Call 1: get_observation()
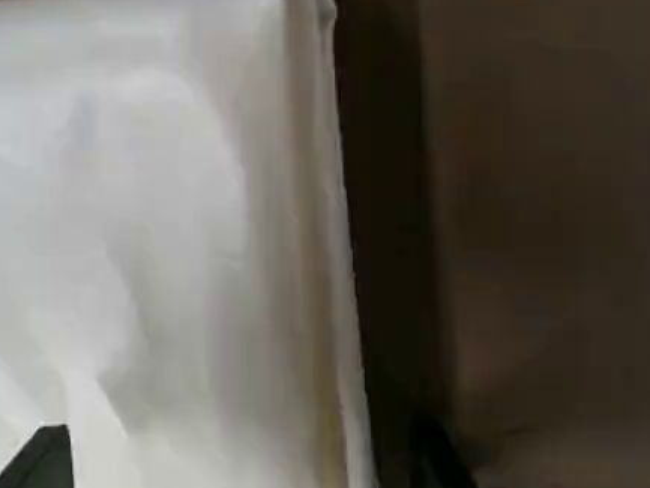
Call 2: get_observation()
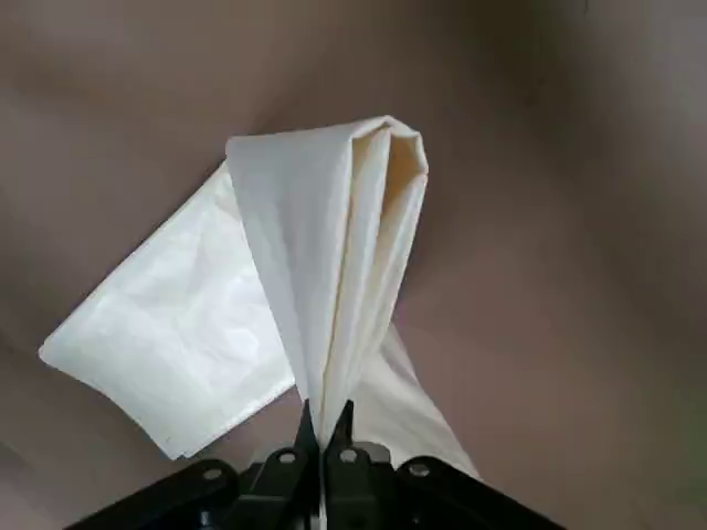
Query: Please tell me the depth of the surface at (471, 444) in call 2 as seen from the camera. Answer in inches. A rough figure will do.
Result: The image puts the surface at (471, 444) in call 2 at a depth of 22 in.
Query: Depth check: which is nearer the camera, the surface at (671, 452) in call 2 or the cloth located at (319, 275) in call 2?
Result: Of the surface at (671, 452) in call 2 and the cloth located at (319, 275) in call 2, nearest the camera position is the cloth located at (319, 275) in call 2.
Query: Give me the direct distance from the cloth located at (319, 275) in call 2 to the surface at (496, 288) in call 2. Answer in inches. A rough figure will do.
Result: The distance separating the cloth located at (319, 275) in call 2 and the surface at (496, 288) in call 2 is roughly 15 in.
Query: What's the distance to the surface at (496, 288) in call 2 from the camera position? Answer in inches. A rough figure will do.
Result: The surface at (496, 288) in call 2 appears at a camera distance of 19 in.
